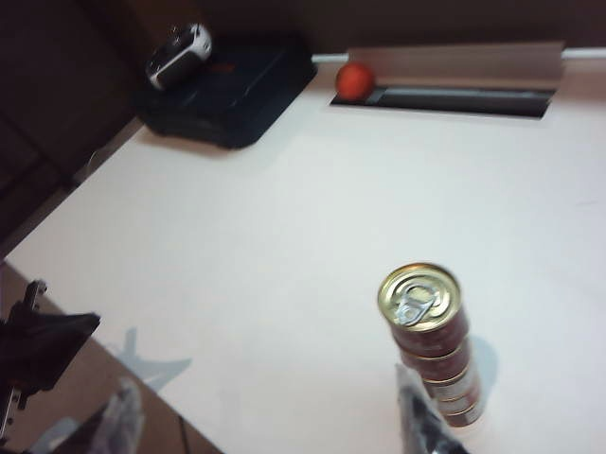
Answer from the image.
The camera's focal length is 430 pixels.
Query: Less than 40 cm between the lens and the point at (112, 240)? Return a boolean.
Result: false
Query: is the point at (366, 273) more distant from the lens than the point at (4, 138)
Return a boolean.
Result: false
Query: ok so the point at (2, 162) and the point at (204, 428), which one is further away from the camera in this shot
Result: point at (2, 162)
